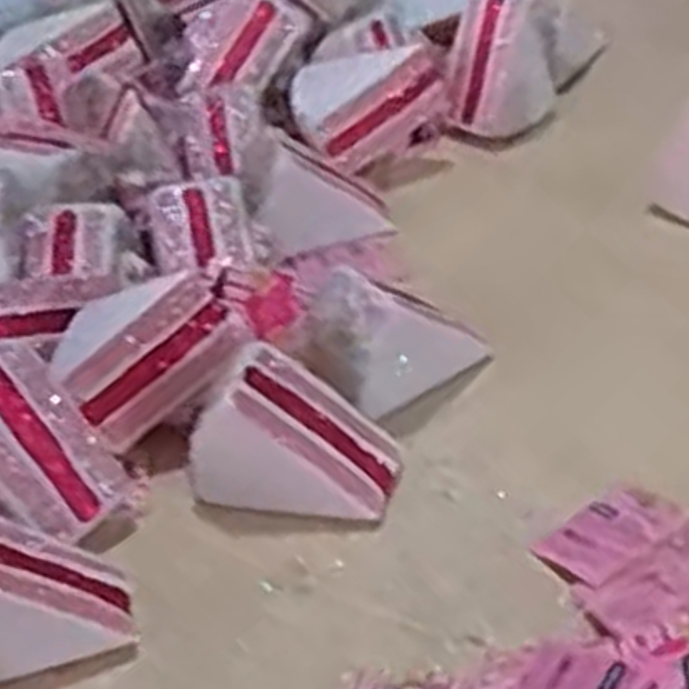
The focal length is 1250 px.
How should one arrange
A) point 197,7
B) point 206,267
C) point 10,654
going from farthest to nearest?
1. point 197,7
2. point 206,267
3. point 10,654

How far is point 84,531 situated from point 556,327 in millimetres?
263

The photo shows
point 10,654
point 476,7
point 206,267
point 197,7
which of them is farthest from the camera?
point 197,7

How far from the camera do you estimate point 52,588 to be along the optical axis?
505 mm

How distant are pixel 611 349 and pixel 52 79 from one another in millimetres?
416

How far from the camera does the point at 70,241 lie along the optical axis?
0.695m

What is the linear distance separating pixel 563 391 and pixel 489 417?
0.135 ft

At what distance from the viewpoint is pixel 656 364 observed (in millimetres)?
633

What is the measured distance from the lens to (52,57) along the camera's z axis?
81.5cm

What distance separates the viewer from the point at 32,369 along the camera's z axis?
575 mm

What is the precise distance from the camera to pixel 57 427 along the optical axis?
0.554m

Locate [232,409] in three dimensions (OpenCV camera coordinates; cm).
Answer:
(-4.9, 2.9, 55.2)

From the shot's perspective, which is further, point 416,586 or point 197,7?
point 197,7

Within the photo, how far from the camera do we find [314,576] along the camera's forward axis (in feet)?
1.778

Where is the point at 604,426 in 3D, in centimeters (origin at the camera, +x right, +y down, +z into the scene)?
(12.6, 4.0, 60.1)

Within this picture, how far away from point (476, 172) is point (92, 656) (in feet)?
1.347

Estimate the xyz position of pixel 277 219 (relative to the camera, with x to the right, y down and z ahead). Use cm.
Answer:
(-3.8, -7.0, 70.6)

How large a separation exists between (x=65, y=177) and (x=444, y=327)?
0.248 m

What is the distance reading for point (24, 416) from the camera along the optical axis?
0.544 meters

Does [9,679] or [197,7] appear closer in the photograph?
[9,679]

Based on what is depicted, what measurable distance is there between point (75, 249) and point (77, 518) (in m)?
0.176

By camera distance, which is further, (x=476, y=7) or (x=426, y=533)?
(x=476, y=7)

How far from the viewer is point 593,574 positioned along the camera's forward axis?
19.76 inches
